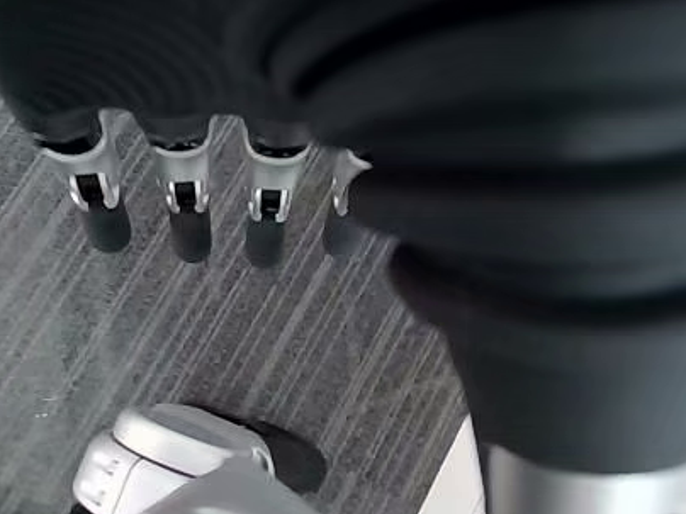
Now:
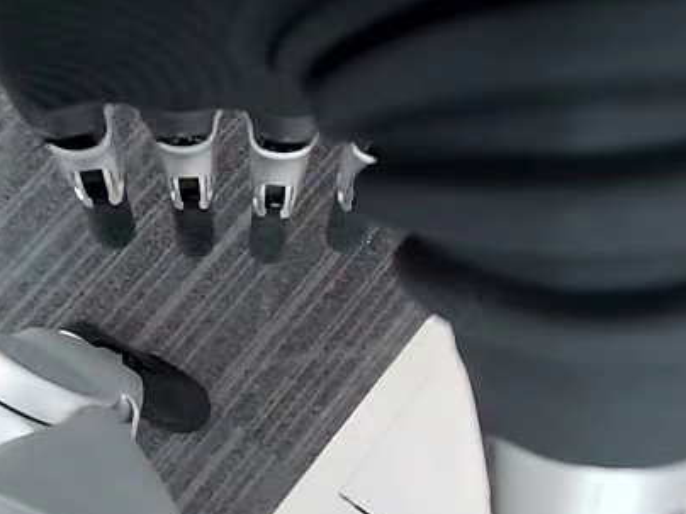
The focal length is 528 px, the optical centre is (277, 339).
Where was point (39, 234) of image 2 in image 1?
[142, 328]
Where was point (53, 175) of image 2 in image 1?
[142, 273]
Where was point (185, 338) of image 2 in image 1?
[286, 397]
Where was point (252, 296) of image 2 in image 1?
[339, 345]
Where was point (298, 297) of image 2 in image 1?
[381, 338]
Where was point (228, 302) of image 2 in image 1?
[319, 356]
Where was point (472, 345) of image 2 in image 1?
on the gripper
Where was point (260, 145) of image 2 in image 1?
on the gripper
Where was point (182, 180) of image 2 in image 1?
on the gripper
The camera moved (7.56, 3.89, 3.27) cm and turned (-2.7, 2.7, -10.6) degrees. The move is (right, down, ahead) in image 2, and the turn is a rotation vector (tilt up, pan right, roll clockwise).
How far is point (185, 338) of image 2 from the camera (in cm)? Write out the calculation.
In image 1: (286, 397)
Lens distortion: small
With the camera's turn undone = (286, 397) rotated by (2.7, -2.7, 10.6) degrees = (253, 370)
Shift in x = 253 - 185 = 68 px
Pixels from centre = 253 - 277 = -24 px
Depth = (focal length * move right - pixels from centre * move ahead) / shift = (528 * 7.56 - (-24) * 3.27) / 68 = (3991.68 - (-78.48)) / 68 = 4070.16 / 68 = 59.9 cm
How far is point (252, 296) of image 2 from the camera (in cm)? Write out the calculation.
In image 1: (339, 345)
Lens distortion: small
With the camera's turn undone = (339, 345) rotated by (2.7, -2.7, 10.6) degrees = (314, 329)
Shift in x = 314 - 252 = 62 px
Pixels from centre = 314 - 277 = 37 px
Depth = (focal length * move right - pixels from centre * move ahead) / shift = (528 * 7.56 - 37 * 3.27) / 62 = (3991.68 - 120.99) / 62 = 3870.69 / 62 = 62.4 cm
